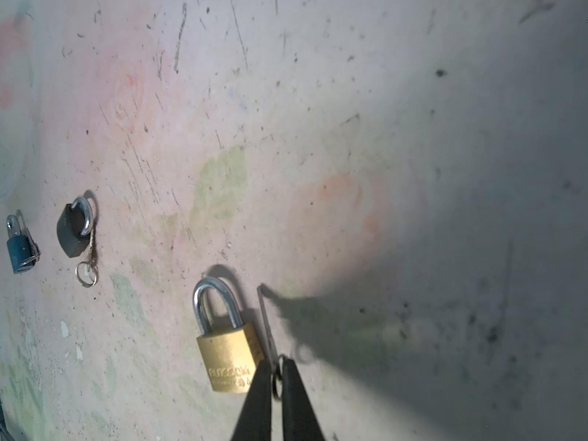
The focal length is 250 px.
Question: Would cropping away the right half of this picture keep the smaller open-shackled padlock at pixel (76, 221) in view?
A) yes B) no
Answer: A)

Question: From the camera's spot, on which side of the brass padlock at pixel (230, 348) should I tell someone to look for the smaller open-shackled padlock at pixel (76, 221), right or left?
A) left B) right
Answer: A)

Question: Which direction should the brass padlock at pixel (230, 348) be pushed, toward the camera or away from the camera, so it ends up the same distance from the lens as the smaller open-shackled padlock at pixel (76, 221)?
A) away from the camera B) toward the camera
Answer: A)

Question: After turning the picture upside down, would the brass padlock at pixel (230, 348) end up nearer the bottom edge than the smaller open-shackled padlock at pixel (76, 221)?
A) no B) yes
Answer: A)

